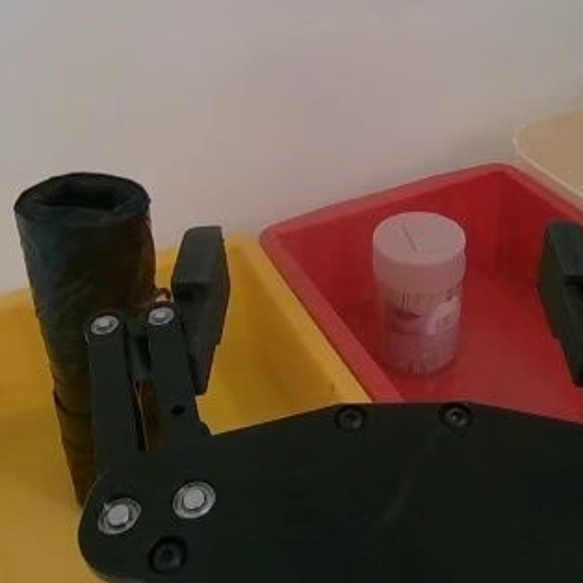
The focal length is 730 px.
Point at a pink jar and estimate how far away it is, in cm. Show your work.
Location: (420, 247)
Edges: (419, 212), (419, 374)
Size in pixels = 374 - 212 = 162 px
Real size: about 9.4 cm
Distance from the camera = focal length * real size / size in pixels = 730 * 9.4 / 162 = 42.4 cm
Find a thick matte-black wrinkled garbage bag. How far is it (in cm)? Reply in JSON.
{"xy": [86, 231], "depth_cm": 26.6}
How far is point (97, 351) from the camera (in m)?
0.144
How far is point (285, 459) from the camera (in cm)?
11.3
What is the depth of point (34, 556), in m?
0.323
